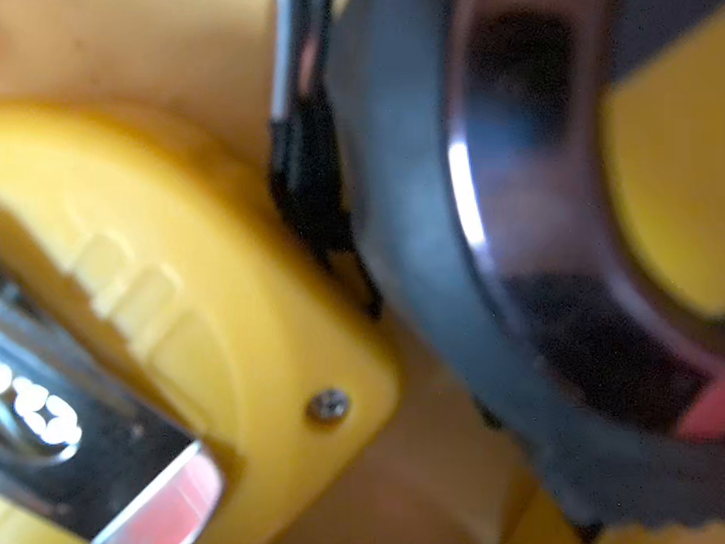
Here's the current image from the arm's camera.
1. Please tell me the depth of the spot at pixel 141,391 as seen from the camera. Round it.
About 2 inches
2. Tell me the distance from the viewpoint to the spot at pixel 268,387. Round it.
About 2 inches
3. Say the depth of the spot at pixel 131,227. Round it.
About 2 inches
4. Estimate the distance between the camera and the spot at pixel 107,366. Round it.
About 2 inches
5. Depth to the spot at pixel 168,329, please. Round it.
About 2 inches
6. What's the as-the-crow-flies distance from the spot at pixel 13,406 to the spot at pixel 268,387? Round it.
About 1 inch
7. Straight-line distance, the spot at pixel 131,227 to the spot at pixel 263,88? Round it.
About 1 inch
